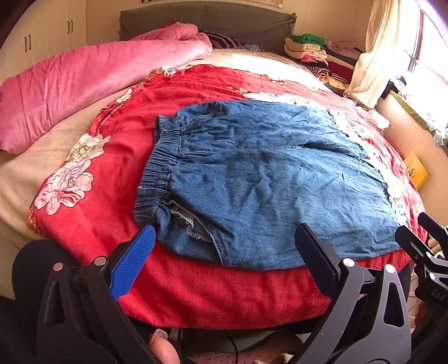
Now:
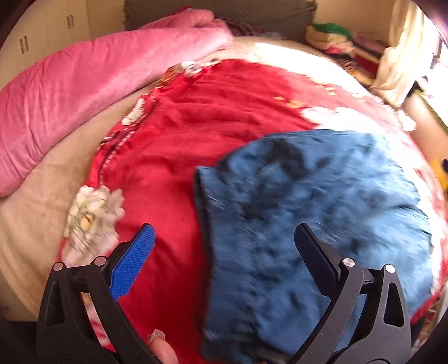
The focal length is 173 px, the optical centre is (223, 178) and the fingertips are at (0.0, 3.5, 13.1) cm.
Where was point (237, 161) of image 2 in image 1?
[182, 112]
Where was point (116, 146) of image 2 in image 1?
[111, 112]
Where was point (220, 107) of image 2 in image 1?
[181, 90]
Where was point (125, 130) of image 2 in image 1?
[118, 103]
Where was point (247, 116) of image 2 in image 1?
[197, 94]
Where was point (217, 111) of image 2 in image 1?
[177, 92]
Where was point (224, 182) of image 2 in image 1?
[173, 122]
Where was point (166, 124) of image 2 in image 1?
[145, 100]
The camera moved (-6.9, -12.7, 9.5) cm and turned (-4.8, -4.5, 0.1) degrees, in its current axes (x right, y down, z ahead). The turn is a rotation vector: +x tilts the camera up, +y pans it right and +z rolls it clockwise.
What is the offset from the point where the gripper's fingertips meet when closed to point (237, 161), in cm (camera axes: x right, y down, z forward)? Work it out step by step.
Same point in image 1: (182, 112)
Lens distortion: too large to triangulate
Depth by eye ≈ 19.7 cm
Right of the camera = (x - centre x) × depth / focal length = (237 - 223) × 19.7 / 173 = 1.6 cm
Down from the camera = (y - centre y) × depth / focal length = (161 - 178) × 19.7 / 173 = -1.9 cm
From the fingertips = (right, down, depth) - fingertips = (1.6, -1.9, 19.7) - (0.0, 3.5, 13.1) = (1.6, -5.4, 6.6) cm
If I closed now, would that point be between the fingertips? no
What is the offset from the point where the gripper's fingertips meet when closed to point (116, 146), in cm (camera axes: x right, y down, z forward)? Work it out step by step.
Same point in image 1: (111, 112)
Lens distortion: too large to triangulate
Depth by eye ≈ 22.0 cm
Right of the camera ≈ -16.0 cm
Down from the camera ≈ -4.8 cm
From the fingertips = (right, down, depth) - fingertips = (-16.0, -4.8, 22.0) - (0.0, 3.5, 13.1) = (-16.0, -8.3, 8.9) cm
If I closed now, would that point be between the fingertips? no
